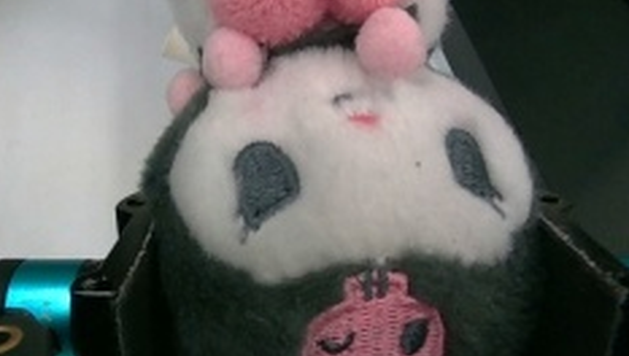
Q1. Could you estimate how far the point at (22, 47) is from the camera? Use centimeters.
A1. 33.2

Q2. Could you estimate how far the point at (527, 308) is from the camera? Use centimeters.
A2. 7.2

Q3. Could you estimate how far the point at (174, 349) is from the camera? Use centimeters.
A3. 6.6

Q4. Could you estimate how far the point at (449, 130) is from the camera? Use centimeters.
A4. 6.6

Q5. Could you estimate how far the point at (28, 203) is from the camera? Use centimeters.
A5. 27.1

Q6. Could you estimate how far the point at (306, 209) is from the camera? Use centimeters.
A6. 5.9

